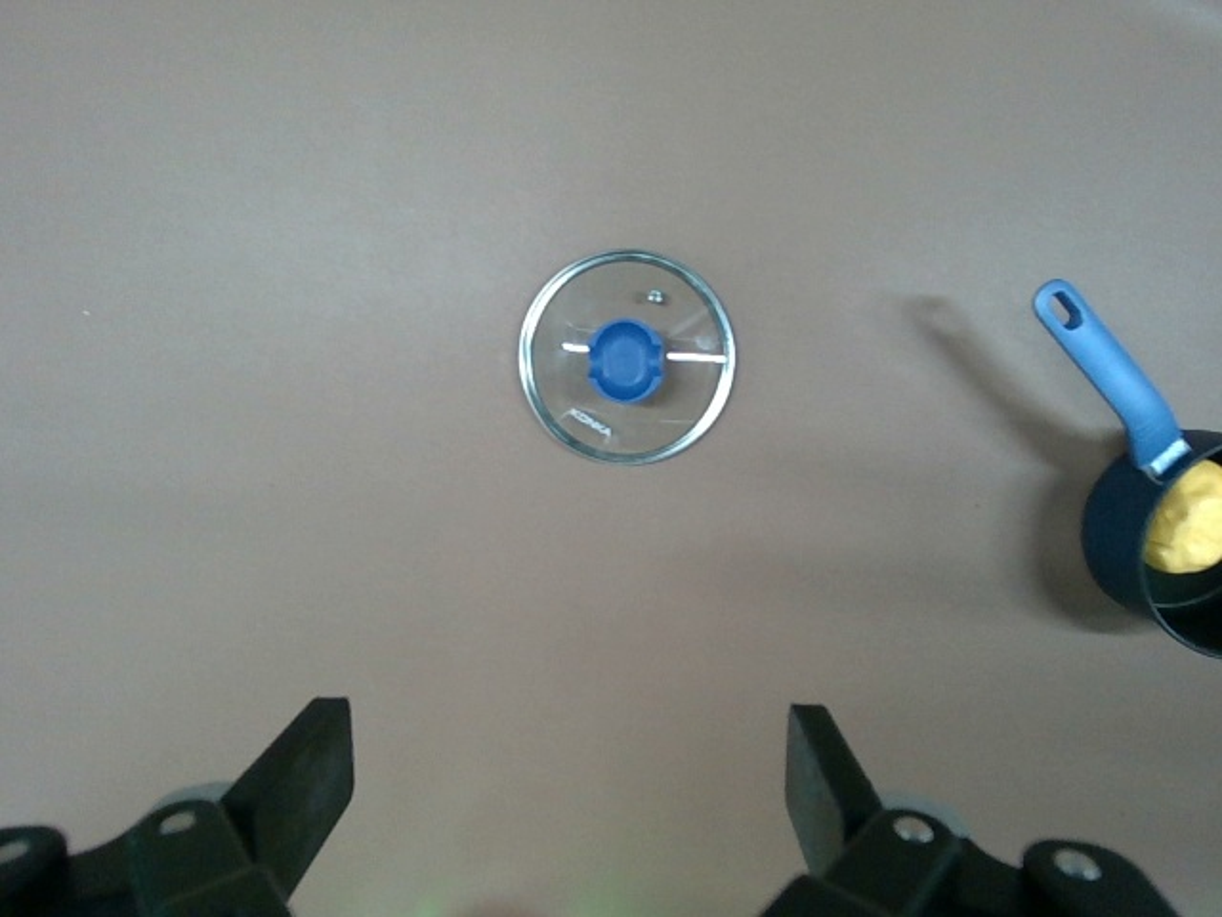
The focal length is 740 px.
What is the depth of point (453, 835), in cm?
67.3
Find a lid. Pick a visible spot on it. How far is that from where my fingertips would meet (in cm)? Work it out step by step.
Where the fingertips would meet: at (570, 746), depth ≈ 16.4 cm
Lid: at (625, 348), depth ≈ 54.9 cm
Ahead = object depth − fingertip depth = 54.9 − 16.4 = 38.5 cm
Right of the fingertips ≈ 1.6 cm
Down from the fingertips ≈ -15.0 cm
Total distance = √(ahead² + right² + down²) = √(38.5² + 1.6² + (-15.0)²) = 41.3 cm
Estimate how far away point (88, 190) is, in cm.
59.3
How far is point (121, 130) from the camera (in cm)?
58.5
